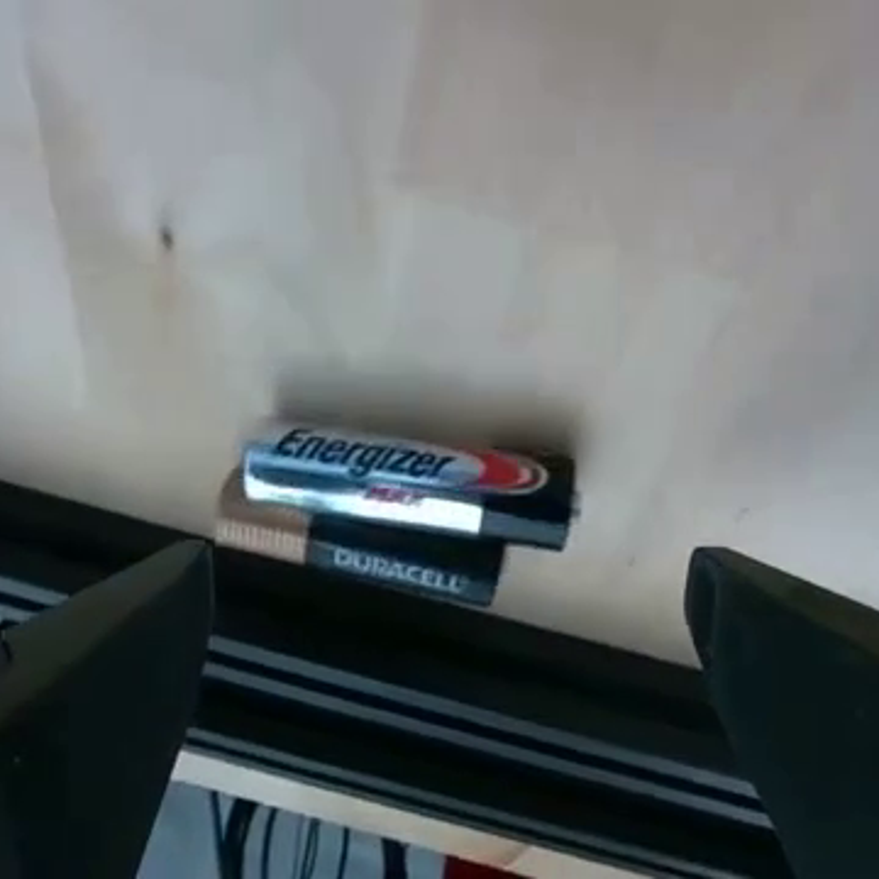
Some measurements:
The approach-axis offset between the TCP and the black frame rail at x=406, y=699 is four centimetres.
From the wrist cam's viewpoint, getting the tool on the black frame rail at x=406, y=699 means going down.
